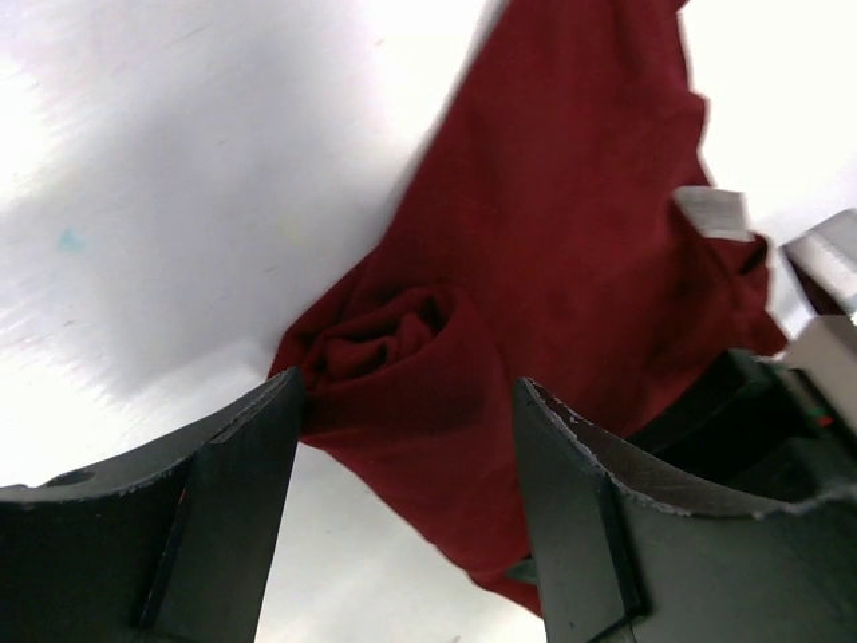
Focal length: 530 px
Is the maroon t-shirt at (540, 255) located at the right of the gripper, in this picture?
yes
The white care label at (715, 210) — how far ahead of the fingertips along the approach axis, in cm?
11.5 centimetres
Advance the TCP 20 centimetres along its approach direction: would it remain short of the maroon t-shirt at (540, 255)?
no
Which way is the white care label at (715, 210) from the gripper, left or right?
right
